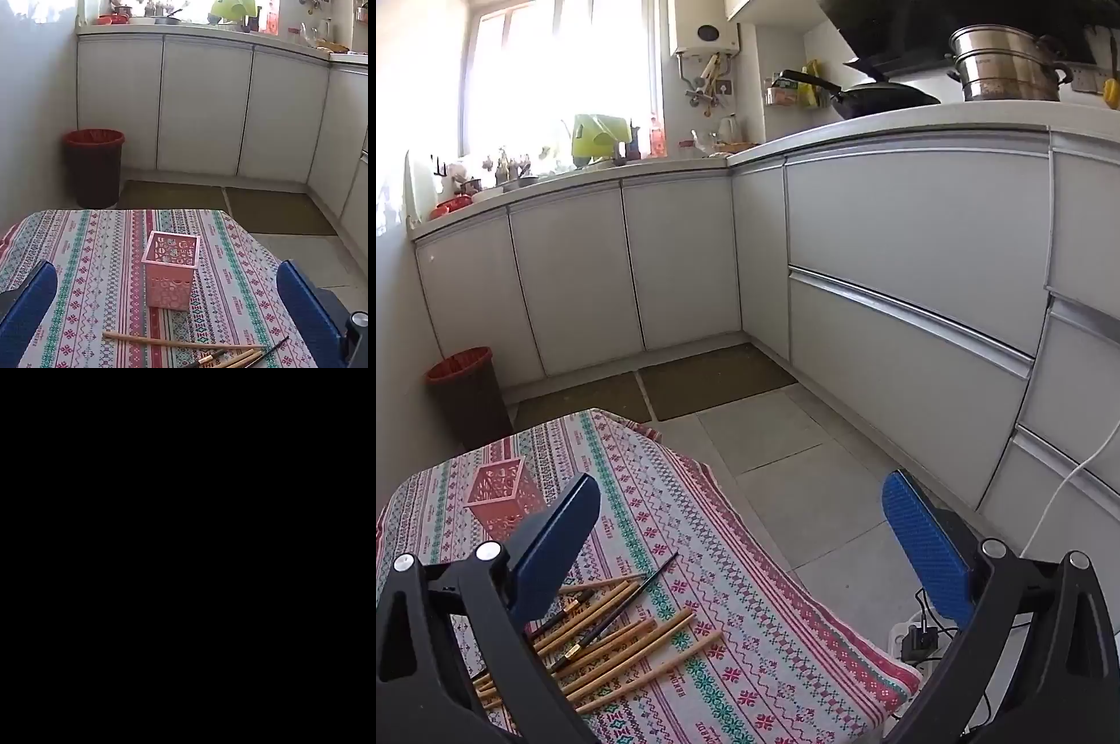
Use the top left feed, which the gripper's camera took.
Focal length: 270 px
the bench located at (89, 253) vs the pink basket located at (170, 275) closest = pink basket
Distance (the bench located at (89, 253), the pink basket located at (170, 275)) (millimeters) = 208
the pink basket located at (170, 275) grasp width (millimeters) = 66
